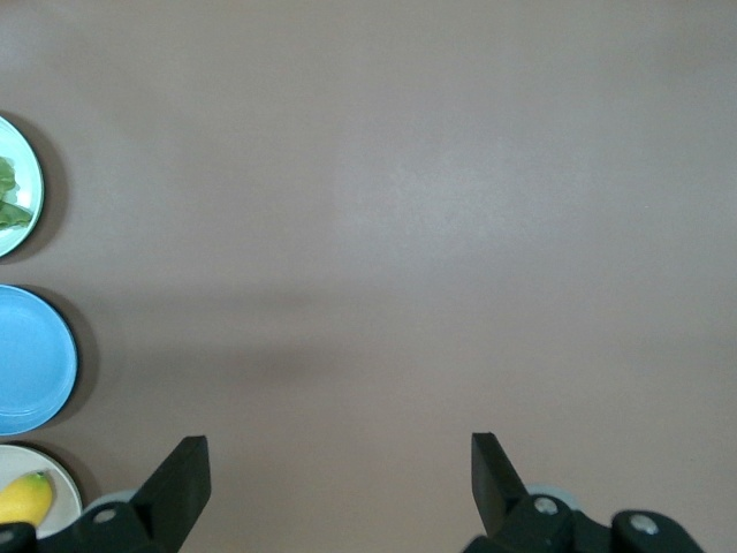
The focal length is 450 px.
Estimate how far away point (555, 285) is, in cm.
58.8
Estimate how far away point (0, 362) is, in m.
0.582
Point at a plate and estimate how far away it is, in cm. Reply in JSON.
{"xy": [37, 342], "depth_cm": 58.0}
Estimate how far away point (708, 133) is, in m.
0.573
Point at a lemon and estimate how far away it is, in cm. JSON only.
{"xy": [27, 498], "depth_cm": 56.6}
